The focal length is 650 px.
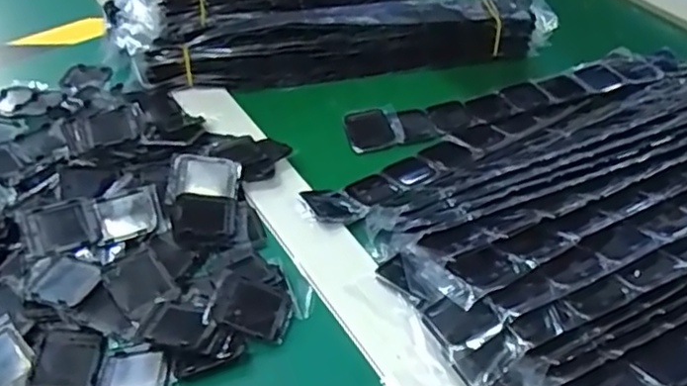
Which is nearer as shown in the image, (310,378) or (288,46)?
(310,378)

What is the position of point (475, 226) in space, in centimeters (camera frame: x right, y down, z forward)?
(7.5, 1.9, 36.0)

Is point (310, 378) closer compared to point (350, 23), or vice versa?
point (310, 378)

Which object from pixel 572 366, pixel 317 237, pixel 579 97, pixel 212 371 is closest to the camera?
pixel 572 366

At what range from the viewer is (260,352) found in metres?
0.363

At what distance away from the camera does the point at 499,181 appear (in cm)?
38.8

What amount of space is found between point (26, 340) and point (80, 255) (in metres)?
0.055

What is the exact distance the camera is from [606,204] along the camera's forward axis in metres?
0.365

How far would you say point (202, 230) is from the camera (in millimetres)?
418

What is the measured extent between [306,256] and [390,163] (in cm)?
11.1

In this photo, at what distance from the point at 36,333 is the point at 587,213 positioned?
32.0 centimetres

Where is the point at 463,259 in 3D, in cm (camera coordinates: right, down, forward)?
(6.4, 3.6, 34.2)

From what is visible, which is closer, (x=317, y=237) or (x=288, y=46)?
(x=317, y=237)

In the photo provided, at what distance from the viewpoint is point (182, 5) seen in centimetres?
50.6

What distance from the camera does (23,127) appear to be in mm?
519

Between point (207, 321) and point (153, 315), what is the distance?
0.033 meters

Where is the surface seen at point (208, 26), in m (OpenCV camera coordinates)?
(-0.107, -0.133, 0.528)

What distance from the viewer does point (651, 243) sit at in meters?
0.334

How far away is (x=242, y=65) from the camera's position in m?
0.542

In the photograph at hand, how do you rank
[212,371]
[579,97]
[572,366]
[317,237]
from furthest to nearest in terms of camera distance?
[579,97] > [317,237] > [212,371] > [572,366]

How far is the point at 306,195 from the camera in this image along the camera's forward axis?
0.441m

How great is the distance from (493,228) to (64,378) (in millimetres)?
245

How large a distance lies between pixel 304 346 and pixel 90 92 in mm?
310
